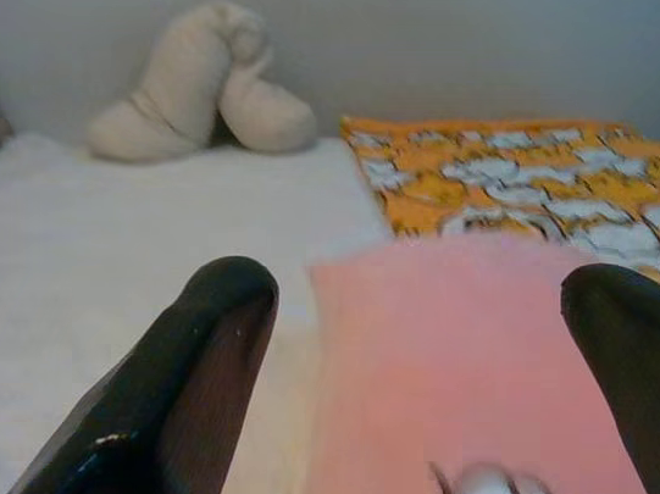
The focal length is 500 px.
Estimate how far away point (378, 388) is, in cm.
24.9
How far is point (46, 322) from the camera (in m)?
0.50
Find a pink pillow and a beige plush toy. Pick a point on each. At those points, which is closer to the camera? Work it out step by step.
Pink pillow: pixel (455, 371), depth ≈ 24.2 cm
Beige plush toy: pixel (217, 44), depth ≈ 99.4 cm
Depths: 24.2 < 99.4
Answer: pink pillow
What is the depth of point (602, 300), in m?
0.09
